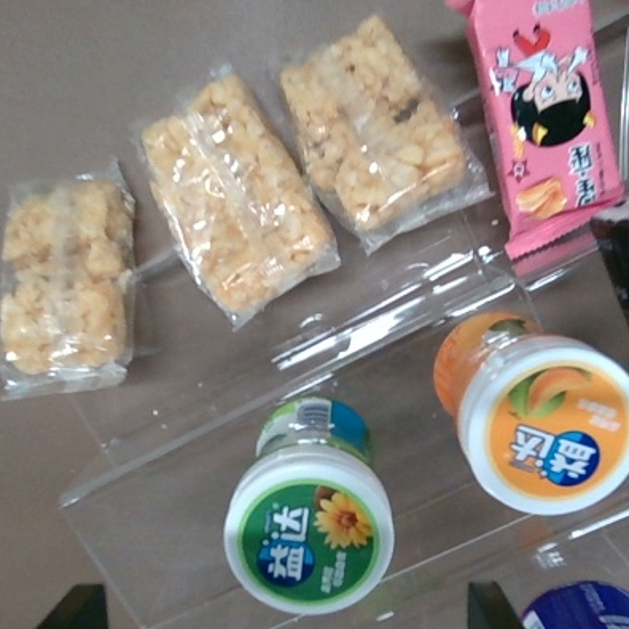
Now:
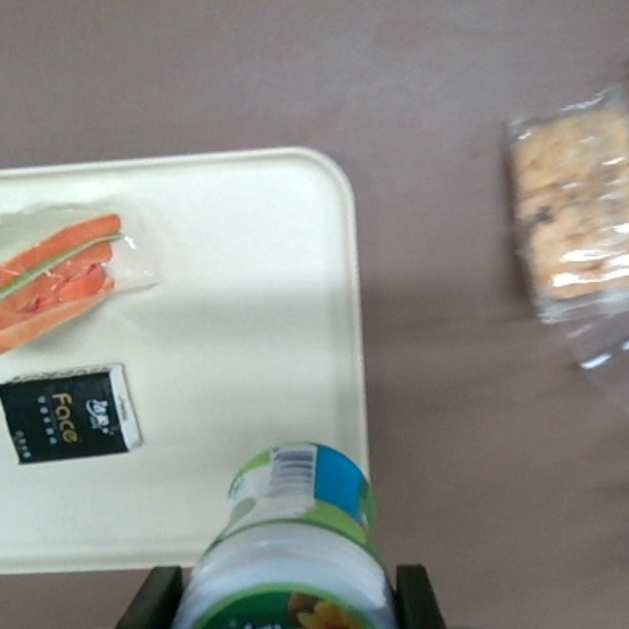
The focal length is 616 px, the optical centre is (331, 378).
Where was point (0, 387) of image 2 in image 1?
out of view
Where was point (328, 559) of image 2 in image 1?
moved
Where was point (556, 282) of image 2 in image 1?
[12, 357]
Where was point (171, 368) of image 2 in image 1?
out of view
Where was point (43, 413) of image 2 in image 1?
out of view
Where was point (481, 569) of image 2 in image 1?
out of view
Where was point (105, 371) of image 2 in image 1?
out of view
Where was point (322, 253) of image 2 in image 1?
out of view
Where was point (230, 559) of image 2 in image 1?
moved
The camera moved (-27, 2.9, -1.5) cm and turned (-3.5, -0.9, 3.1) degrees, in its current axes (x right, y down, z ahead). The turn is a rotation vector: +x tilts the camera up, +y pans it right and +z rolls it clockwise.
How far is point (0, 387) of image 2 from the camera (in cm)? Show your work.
Match in image 1: out of view, so can't triangulate
Depth: about 37.2 cm
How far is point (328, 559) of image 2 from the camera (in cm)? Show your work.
Match in image 1: it moved, so can't triangulate
Depth: about 13.3 cm
